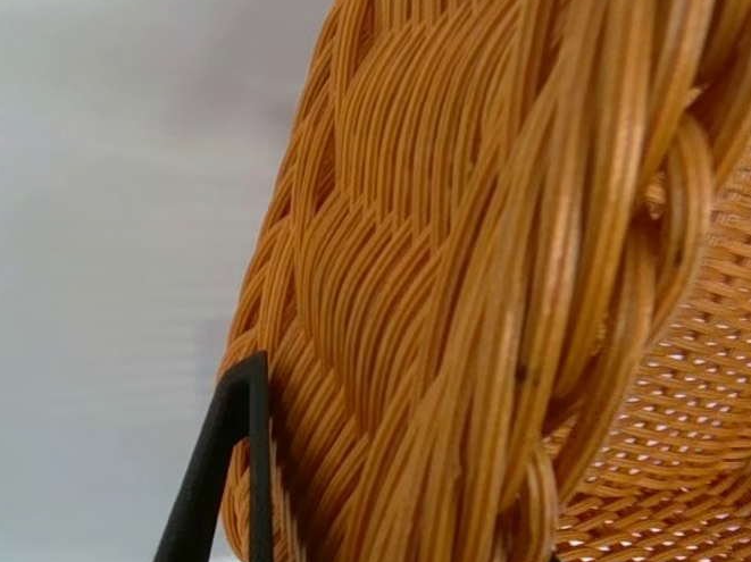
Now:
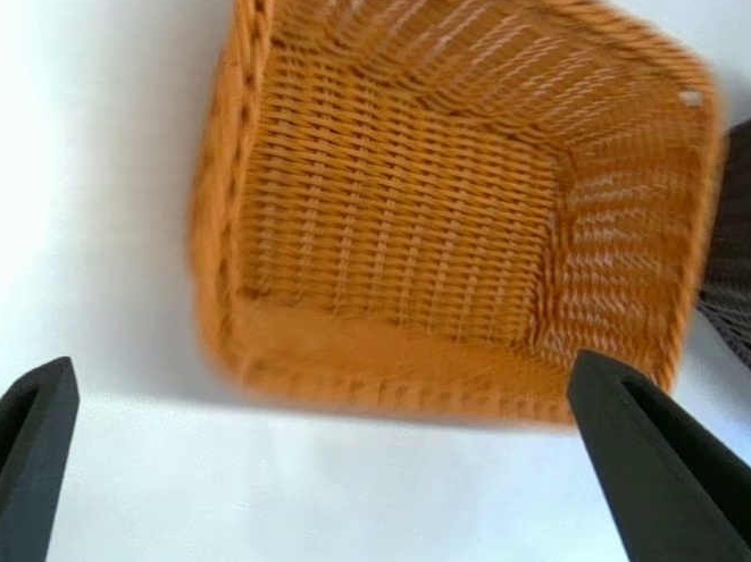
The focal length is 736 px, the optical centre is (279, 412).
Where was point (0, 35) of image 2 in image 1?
out of view
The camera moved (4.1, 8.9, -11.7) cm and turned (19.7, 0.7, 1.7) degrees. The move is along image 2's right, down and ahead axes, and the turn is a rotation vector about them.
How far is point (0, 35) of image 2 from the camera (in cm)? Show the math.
Match in image 1: out of view, so can't triangulate
Estimated depth ≈ 29.1 cm
